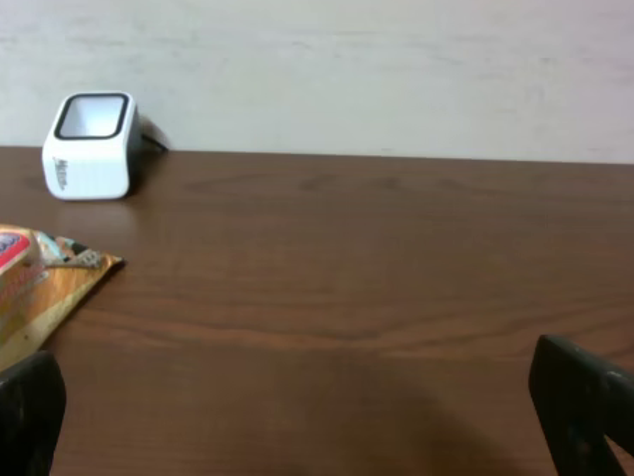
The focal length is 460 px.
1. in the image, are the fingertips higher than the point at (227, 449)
yes
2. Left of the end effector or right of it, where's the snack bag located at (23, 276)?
left
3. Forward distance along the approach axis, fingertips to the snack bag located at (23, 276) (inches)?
7.5
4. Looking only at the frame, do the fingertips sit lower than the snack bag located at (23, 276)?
yes
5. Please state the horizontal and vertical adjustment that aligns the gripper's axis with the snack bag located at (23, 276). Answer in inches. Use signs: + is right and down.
(-7.1, 3.6)
